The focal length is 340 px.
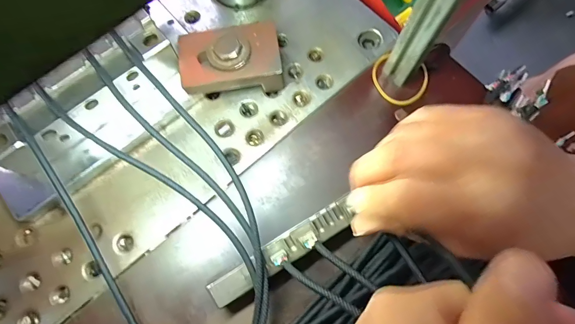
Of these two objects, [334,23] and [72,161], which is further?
[334,23]

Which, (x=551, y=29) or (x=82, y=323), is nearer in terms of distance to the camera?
(x=82, y=323)

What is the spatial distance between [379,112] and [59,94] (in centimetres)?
22.6

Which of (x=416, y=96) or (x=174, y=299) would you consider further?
(x=416, y=96)

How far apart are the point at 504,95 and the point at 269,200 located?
19.5 cm

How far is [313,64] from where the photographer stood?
0.940 feet

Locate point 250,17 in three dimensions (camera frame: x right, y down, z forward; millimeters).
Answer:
(-32, -126, 299)

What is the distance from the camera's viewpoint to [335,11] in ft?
0.98

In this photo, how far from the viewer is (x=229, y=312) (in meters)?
0.23

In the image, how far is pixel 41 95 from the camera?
0.22 meters

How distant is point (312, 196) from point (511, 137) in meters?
0.13

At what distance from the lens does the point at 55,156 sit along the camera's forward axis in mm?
234

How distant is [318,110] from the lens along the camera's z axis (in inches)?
10.82

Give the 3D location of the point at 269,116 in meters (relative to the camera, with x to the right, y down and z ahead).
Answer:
(-0.014, -0.036, 0.273)

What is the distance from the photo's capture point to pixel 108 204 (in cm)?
25.3

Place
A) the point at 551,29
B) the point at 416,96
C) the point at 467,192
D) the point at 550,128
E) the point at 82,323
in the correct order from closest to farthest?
the point at 467,192, the point at 82,323, the point at 416,96, the point at 550,128, the point at 551,29

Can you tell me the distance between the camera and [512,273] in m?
0.11

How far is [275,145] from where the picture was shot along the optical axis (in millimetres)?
265

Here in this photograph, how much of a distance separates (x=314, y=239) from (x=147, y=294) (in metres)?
0.12

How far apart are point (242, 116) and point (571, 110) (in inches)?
27.87

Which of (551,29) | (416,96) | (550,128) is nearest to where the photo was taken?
(416,96)

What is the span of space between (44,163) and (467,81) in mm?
312

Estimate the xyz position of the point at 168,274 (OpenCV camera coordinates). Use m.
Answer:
(-0.082, 0.078, 0.238)
